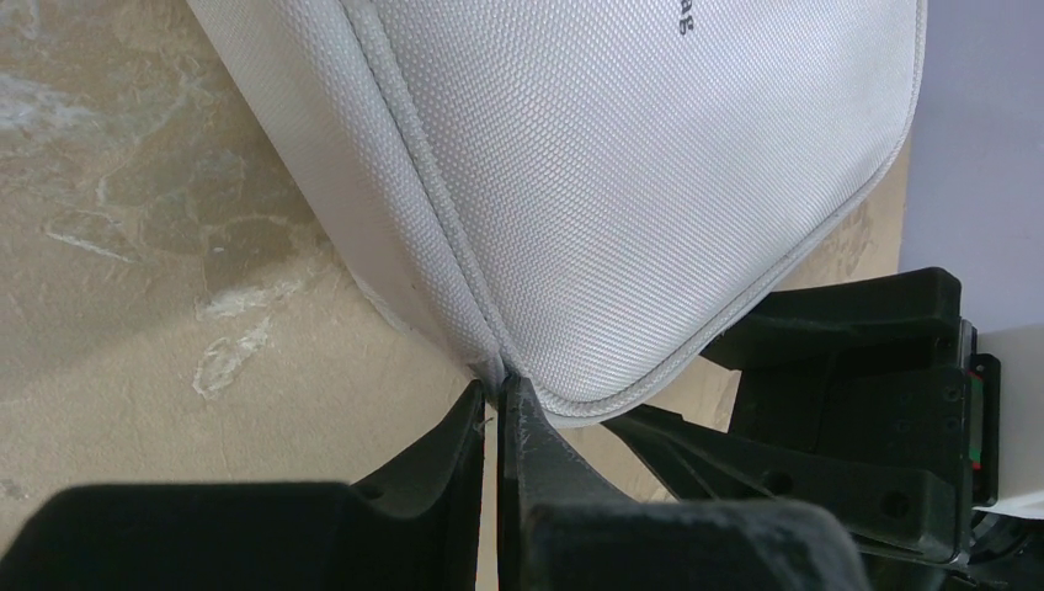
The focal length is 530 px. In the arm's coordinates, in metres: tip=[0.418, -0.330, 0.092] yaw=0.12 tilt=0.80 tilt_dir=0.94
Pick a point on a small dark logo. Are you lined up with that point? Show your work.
Small dark logo: at (683, 31)
Spot straight below the gripper: (396, 319)
Error right in the image ≈ 0.050 m
Error up in the image ≈ 0.096 m
Image right, in the arm's axes = (cos(yaw), sin(yaw)) = (cos(0.12), sin(0.12)) = (0.993, 0.120)
Image up, in the arm's axes = (-sin(yaw), cos(yaw)) = (-0.120, 0.993)
Move = error right * image right + error up * image up = 0.050 * (0.993, 0.120) + 0.096 * (-0.120, 0.993) = (0.038, 0.101) m
Goal = tip + move = (0.418, -0.330) + (0.038, 0.101) = (0.456, -0.229) m
Distance to move = sqrt(0.038^2 + 0.101^2) = 0.108 m
Lined up (within 0.02 m)? 0.108 >= 0.02, so no
